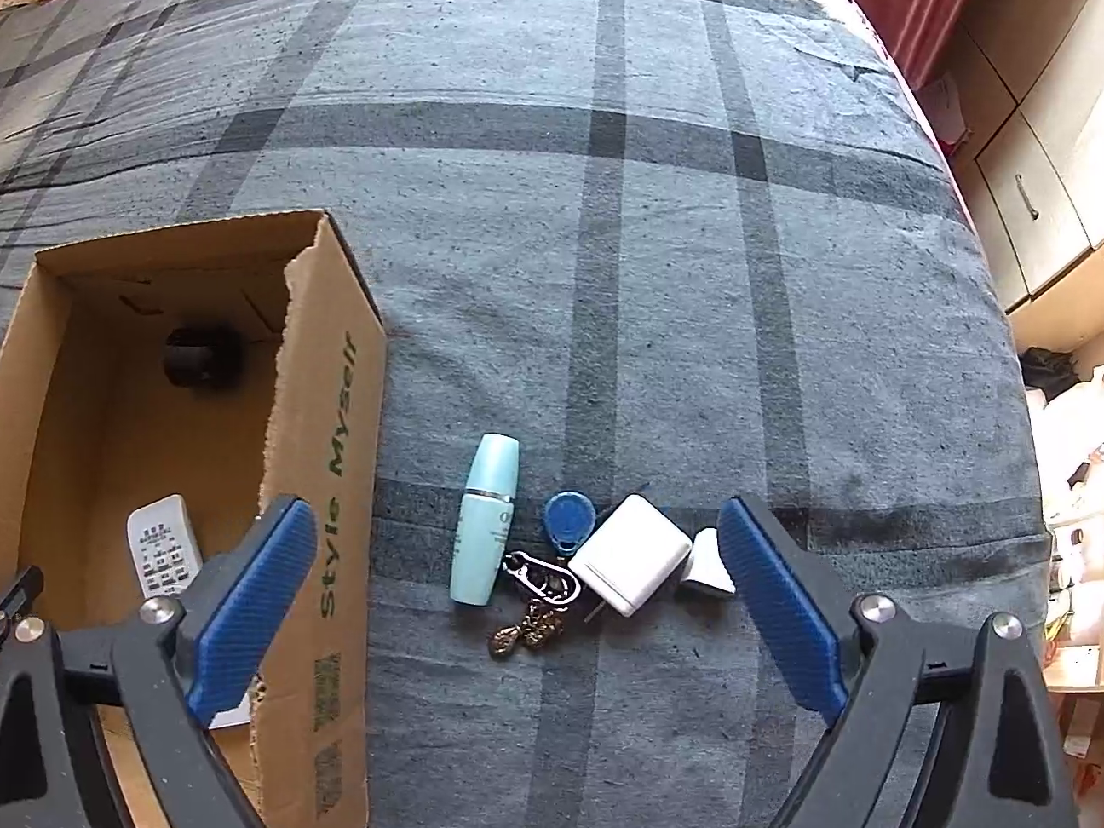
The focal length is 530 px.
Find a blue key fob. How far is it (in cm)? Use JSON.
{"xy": [570, 515], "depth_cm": 25.8}
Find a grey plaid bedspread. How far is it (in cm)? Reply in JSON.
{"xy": [641, 197], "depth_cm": 34.7}
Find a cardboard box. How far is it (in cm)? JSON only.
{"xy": [87, 431], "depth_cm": 25.5}
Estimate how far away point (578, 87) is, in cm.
39.5
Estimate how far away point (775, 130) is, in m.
0.381
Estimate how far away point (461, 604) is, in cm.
24.2
